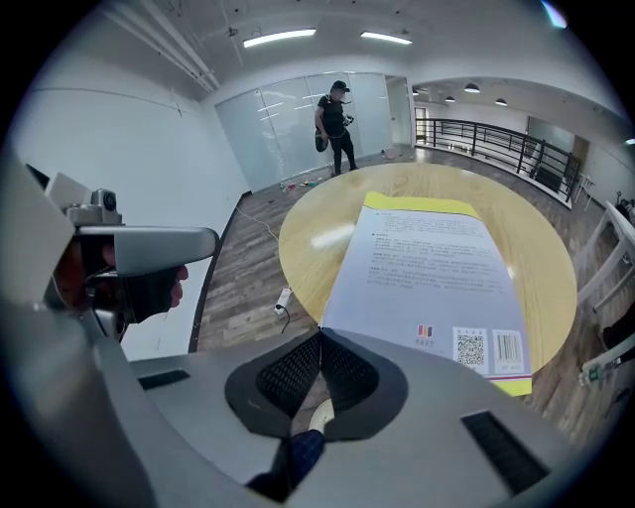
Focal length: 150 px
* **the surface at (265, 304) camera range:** 1.05 meters
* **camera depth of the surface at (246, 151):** 2.93 meters
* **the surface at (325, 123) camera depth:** 1.86 meters
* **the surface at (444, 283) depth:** 0.12 meters
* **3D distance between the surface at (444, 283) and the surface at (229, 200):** 3.36 meters
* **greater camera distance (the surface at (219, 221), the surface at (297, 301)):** the surface at (219, 221)
